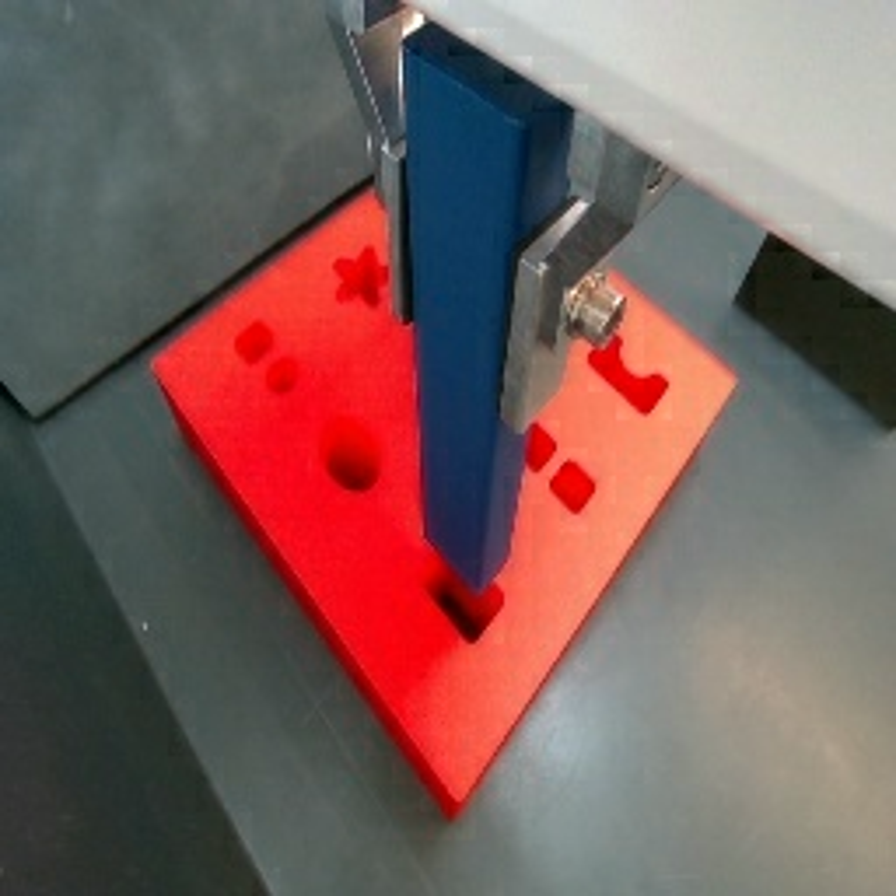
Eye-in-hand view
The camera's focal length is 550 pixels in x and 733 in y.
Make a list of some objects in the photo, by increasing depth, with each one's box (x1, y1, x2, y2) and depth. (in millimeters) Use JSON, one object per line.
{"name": "red board with holes", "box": [154, 196, 735, 816], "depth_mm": 287}
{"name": "black block", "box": [738, 238, 896, 427], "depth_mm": 352}

